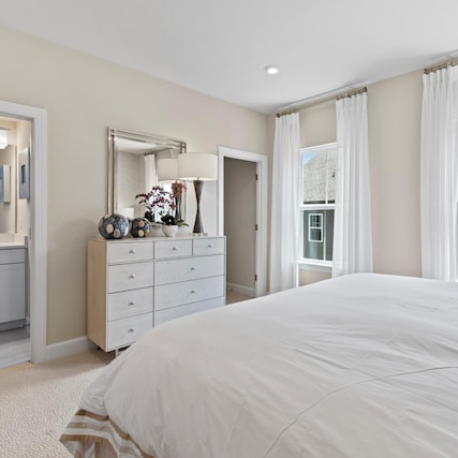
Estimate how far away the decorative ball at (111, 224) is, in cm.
285.4
